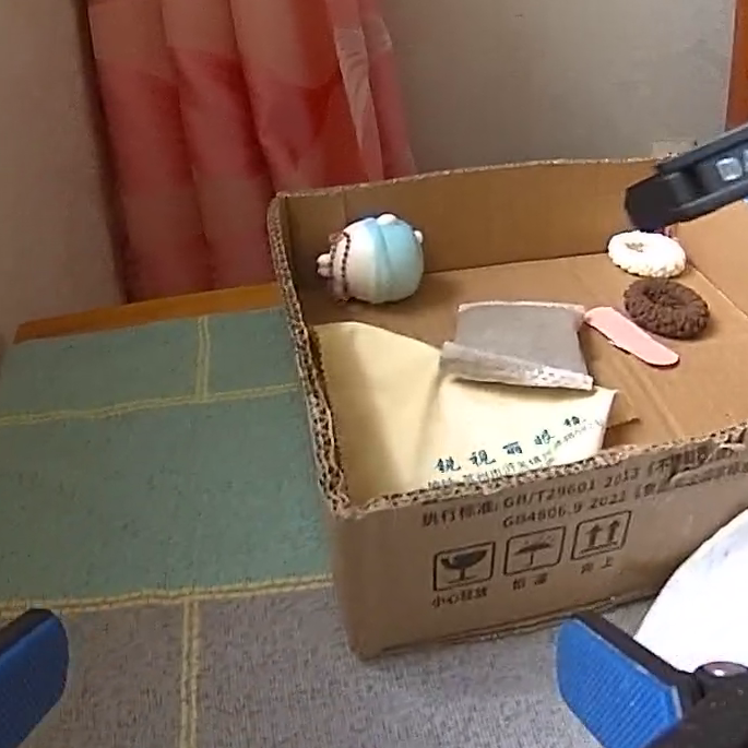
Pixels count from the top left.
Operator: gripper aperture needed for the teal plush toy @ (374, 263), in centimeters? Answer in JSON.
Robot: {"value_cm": 5.5}
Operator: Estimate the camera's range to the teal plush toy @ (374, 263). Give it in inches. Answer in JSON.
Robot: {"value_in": 16.1}
